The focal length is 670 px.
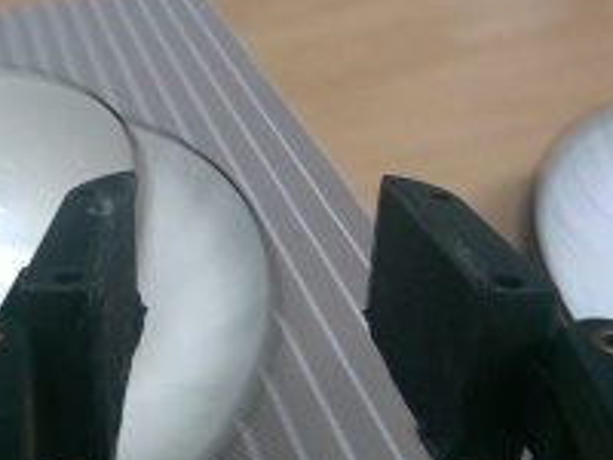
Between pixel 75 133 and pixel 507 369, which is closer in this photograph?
pixel 507 369

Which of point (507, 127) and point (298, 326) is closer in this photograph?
point (298, 326)

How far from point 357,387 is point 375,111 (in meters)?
0.146

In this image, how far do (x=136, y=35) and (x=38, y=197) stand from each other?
0.587 feet

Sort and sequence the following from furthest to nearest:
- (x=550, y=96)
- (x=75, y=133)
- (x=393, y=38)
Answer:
1. (x=393, y=38)
2. (x=550, y=96)
3. (x=75, y=133)

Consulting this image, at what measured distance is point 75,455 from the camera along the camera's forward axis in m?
0.069

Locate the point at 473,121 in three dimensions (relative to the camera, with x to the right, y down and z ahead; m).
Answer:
(0.073, -0.049, 0.311)

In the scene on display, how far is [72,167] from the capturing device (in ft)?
0.640

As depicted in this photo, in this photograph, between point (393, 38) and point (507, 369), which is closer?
point (507, 369)

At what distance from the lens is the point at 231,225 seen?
0.732ft

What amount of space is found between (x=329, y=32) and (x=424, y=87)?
0.067 m

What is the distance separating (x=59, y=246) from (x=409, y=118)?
0.253 meters

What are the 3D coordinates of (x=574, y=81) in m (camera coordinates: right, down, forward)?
(0.125, -0.071, 0.337)

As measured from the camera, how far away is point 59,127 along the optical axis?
0.637 ft

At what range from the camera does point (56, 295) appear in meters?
0.064

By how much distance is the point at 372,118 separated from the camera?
12.18 inches

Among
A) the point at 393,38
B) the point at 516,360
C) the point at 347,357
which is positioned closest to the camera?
the point at 516,360

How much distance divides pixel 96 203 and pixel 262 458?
12.9cm

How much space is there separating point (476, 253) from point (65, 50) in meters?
0.321

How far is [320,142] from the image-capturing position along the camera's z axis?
29.5 centimetres

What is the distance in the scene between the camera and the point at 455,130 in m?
0.306

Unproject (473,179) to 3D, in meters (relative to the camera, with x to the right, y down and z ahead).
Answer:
(0.066, -0.021, 0.284)

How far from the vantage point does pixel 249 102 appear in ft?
1.025
